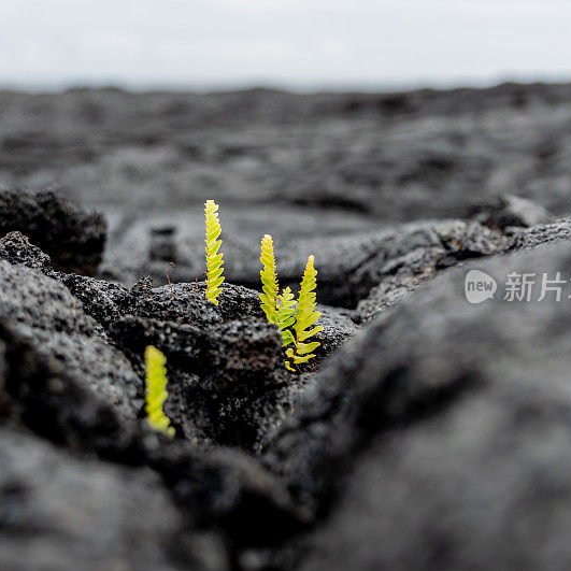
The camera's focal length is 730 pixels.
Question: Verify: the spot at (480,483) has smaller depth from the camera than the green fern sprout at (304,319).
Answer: yes

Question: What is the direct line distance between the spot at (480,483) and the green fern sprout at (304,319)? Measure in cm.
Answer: around 35.0 centimetres

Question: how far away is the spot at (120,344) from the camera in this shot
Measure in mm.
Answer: around 696 millimetres

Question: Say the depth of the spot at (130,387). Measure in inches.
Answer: around 25.9 inches

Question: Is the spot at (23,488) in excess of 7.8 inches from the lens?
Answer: yes

